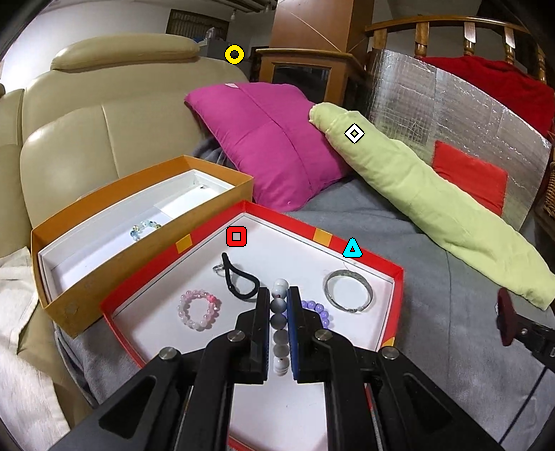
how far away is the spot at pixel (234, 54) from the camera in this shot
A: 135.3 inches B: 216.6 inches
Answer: A
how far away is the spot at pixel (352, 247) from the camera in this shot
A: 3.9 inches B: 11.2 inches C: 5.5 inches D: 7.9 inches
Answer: B
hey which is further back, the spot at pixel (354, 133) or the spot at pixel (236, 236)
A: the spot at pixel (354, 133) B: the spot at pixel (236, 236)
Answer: A
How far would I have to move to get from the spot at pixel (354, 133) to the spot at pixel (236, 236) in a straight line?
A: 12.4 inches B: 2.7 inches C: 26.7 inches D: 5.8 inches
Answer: A
